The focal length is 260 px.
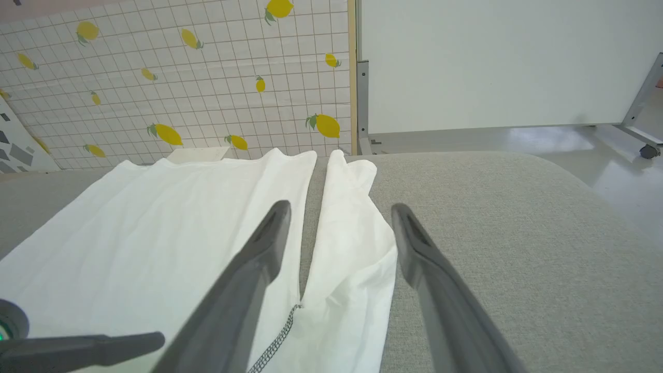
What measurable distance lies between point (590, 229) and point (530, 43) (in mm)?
921

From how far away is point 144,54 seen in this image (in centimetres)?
77.6

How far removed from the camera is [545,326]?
18.8 centimetres

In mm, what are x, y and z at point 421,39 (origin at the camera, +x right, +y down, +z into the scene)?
(315, -515, 876)

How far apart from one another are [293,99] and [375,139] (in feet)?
1.43

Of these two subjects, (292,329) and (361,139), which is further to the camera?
(361,139)

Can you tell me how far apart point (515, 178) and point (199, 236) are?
412 millimetres

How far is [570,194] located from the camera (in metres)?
0.31

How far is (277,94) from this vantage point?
2.755 feet

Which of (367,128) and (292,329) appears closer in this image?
(292,329)

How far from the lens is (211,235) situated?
0.28 metres

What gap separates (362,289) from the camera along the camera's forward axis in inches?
7.20

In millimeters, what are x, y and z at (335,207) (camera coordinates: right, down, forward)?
(6, 25, 306)

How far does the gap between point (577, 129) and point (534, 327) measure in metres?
1.45

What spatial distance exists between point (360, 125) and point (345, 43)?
373 millimetres

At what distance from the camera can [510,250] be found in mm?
248

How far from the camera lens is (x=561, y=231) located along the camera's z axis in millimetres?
264

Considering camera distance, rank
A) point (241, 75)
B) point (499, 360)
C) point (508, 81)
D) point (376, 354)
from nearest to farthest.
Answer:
point (499, 360) < point (376, 354) < point (241, 75) < point (508, 81)

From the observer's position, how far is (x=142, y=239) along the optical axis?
284 mm

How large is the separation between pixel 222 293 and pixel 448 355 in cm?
5.7

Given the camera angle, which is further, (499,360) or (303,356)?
(303,356)

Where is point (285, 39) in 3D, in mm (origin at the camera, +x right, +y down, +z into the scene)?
(-132, -434, 741)

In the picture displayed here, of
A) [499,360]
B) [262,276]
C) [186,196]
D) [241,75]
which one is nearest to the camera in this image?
[499,360]
